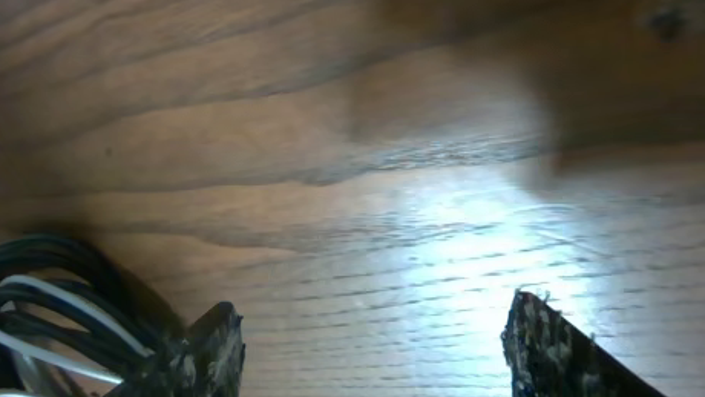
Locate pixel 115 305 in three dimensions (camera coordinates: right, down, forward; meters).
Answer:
(-0.084, 0.038, 0.179)

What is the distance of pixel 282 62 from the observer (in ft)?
0.40

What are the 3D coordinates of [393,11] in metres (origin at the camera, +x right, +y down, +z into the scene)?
(0.009, -0.042, 0.109)

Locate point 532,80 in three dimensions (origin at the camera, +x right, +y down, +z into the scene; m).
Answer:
(0.039, -0.025, 0.105)

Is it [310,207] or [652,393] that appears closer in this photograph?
[652,393]

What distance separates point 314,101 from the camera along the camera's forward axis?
0.12m

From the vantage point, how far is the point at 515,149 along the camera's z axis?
112 millimetres

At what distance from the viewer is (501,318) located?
0.435 ft

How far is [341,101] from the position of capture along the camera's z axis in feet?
0.40

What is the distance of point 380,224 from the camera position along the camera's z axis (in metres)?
0.13

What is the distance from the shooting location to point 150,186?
0.512ft

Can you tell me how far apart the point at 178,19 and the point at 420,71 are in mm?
66

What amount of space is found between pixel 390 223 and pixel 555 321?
57 mm

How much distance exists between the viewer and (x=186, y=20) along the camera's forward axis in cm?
12.7

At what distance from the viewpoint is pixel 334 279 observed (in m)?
0.15

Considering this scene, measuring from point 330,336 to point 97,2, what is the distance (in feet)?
0.39

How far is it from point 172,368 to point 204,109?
84mm

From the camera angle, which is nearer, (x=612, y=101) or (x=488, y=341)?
(x=612, y=101)

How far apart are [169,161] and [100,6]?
0.153 ft

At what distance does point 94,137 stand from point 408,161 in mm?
101

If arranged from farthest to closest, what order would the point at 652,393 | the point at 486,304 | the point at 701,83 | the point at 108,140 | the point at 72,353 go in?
the point at 72,353 → the point at 108,140 → the point at 486,304 → the point at 701,83 → the point at 652,393

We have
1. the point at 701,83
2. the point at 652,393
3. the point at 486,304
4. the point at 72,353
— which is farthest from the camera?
the point at 72,353

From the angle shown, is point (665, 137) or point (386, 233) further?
point (386, 233)
